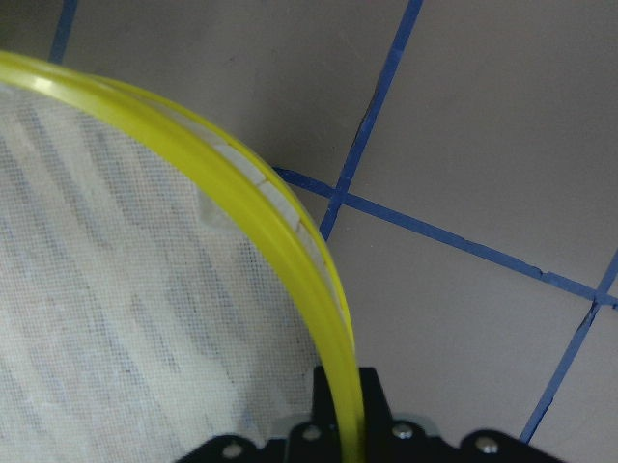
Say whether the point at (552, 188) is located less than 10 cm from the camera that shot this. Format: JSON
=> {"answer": false}
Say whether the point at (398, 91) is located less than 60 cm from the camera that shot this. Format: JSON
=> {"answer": true}
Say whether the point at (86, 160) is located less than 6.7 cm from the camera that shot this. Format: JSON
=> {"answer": false}
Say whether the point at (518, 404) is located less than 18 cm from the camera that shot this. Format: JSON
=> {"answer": false}
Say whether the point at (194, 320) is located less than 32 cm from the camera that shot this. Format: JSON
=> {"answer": true}
